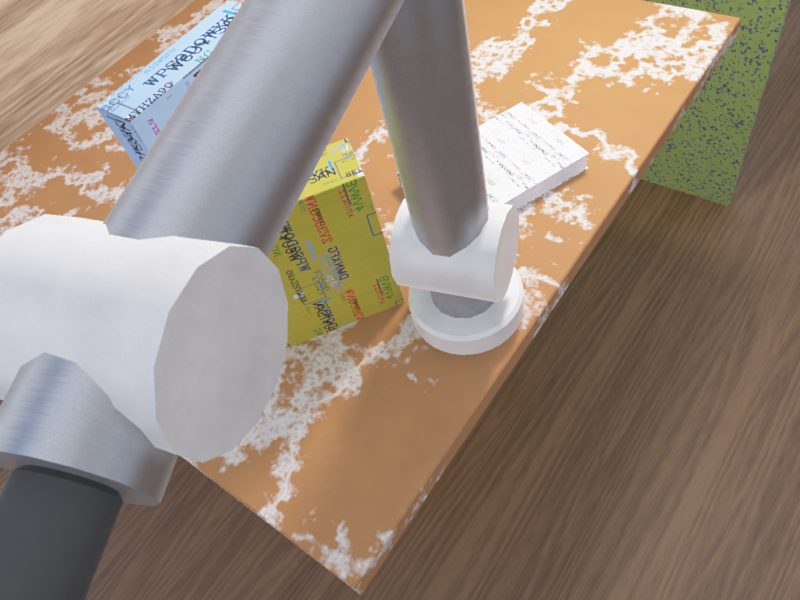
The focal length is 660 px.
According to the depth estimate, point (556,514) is 122.6 centimetres from the camera.
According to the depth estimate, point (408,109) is 48.3 centimetres from the camera.
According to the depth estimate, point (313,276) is 68.6 centimetres from the camera.
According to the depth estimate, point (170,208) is 28.8 centimetres from the camera.
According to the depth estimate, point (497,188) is 81.2 centimetres from the camera.
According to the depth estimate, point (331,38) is 33.0 centimetres from the camera.
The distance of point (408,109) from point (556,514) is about 95.9 centimetres.
